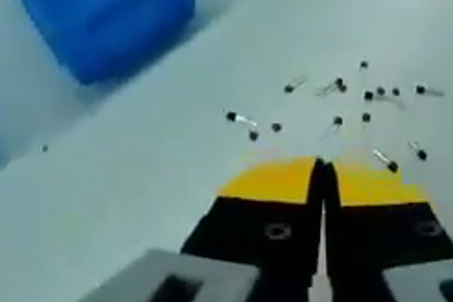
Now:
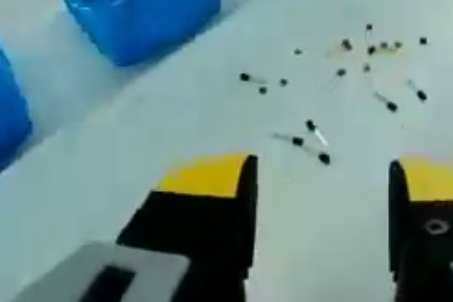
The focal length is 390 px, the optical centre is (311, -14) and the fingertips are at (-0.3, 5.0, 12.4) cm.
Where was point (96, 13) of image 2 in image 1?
[52, 13]
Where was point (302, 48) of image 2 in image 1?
[294, 85]
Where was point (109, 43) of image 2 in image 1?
[68, 53]
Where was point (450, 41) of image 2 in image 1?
[444, 91]
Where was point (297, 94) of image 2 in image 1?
[293, 144]
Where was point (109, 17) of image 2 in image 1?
[70, 27]
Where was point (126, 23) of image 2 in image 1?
[88, 33]
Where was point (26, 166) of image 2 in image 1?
out of view
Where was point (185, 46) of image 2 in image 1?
[156, 64]
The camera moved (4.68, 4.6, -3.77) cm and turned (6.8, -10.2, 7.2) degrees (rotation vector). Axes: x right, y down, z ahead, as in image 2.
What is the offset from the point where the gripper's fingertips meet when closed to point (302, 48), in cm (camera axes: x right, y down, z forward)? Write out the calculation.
In image 1: (294, 85)
Lens distortion: small
With the camera's turn undone = (294, 85) rotated by (-6.8, 10.2, -7.2) degrees = (381, 134)
Parallax in y = 134 - 48 = 86 px
Pixels from centre = 134 - (-14) = 148 px
Depth = (focal length * move down - pixels from centre * move ahead) / parallax = (390 * 4.6 - 148 * (-3.77)) / 86 = (1794 - (-557.96)) / 86 = 2351.96 / 86 = 27.3 cm
Right of the camera = (x - centre x) * depth / focal length = (302 - 311) * 27.3 / 390 = -0.6 cm
Down from the camera = (y - centre y) * depth / focal length = (48 - (-14)) * 27.3 / 390 = 4.3 cm
From the fingertips = (right, down, depth) - fingertips = (-0.6, 4.3, 27.3) - (-0.3, 5.0, 12.4) = (-0.3, -0.7, 14.9) cm
If I closed now, would that point be between the fingertips? no
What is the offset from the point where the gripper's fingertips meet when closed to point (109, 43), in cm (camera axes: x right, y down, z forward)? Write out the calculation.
In image 1: (68, 53)
Lens distortion: too large to triangulate
Estimated depth ~ 26.2 cm
Right of the camera ~ -15.1 cm
Down from the camera ~ 4.3 cm
From the fingertips = (right, down, depth) - fingertips = (-15.1, 4.3, 26.2) - (-0.3, 5.0, 12.4) = (-14.8, -0.7, 13.8) cm
If I closed now, would that point be between the fingertips? no
